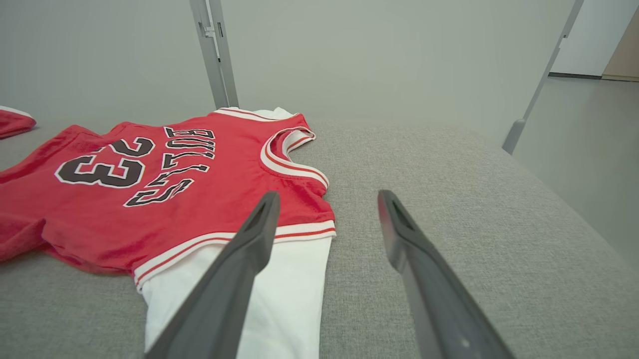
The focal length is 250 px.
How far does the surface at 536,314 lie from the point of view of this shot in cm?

17.9

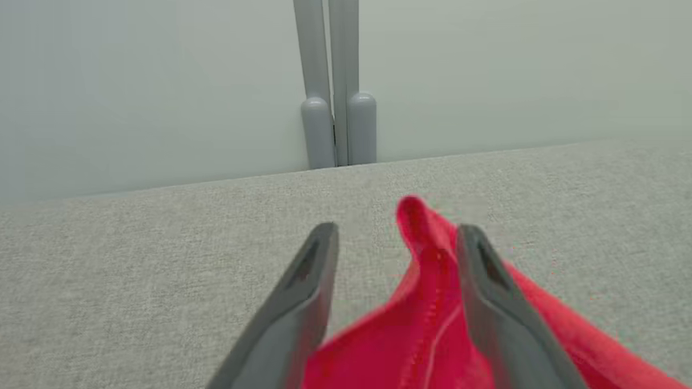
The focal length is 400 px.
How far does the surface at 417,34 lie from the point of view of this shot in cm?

51.4

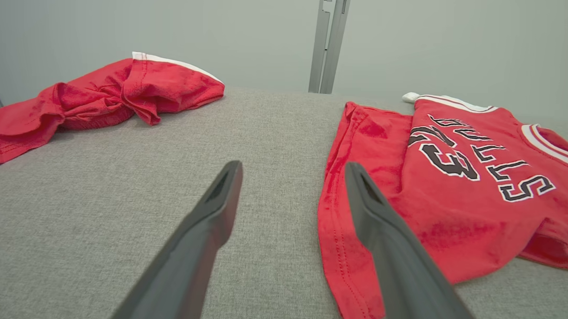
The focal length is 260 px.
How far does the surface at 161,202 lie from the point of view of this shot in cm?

22.6

